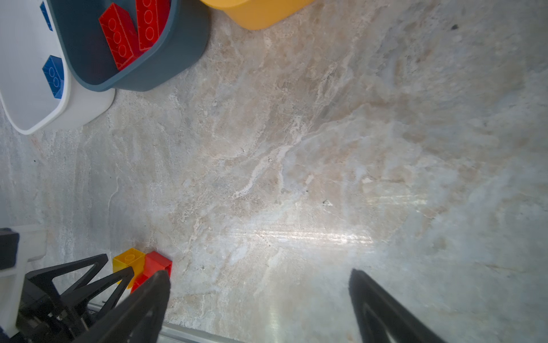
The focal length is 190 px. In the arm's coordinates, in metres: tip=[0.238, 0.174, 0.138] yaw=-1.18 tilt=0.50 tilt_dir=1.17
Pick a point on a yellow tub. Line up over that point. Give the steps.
Yellow tub: at (255, 15)
Spot straight below the gripper: (299, 207)
Gap right in the picture ~ -0.034 m
Gap up in the picture ~ 0.167 m
Picture right, in the arm's axes = (cos(yaw), sin(yaw)) = (cos(-1.18), sin(-1.18)) = (0.381, -0.925)
Picture up, in the arm's axes = (-sin(yaw), cos(yaw)) = (0.925, 0.381)
Move = gap right * picture right + gap up * picture up = -0.034 * (0.381, -0.925) + 0.167 * (0.925, 0.381) = (0.142, 0.095) m
Target = tip + move = (0.238, 0.174) + (0.142, 0.095) = (0.380, 0.269) m
Distance to move = sqrt(0.142**2 + 0.095**2) = 0.171 m
Lined up to begin with (within 0.02 m)? 0.171 >= 0.02, so no
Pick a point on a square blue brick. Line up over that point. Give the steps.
Square blue brick: at (52, 69)
Spot straight below the gripper: (299, 207)
Gap right in the picture ~ -0.367 m
Gap up in the picture ~ 0.171 m
Picture right, in the arm's axes = (cos(yaw), sin(yaw)) = (cos(-1.18), sin(-1.18)) = (0.381, -0.925)
Picture up, in the arm's axes = (-sin(yaw), cos(yaw)) = (0.925, 0.381)
Move = gap right * picture right + gap up * picture up = -0.367 * (0.381, -0.925) + 0.171 * (0.925, 0.381) = (0.018, 0.405) m
Target = tip + move = (0.238, 0.174) + (0.018, 0.405) = (0.256, 0.579) m
Distance to move = sqrt(0.018**2 + 0.405**2) = 0.405 m
Lined up to begin with (within 0.02 m)? 0.405 >= 0.02, so no
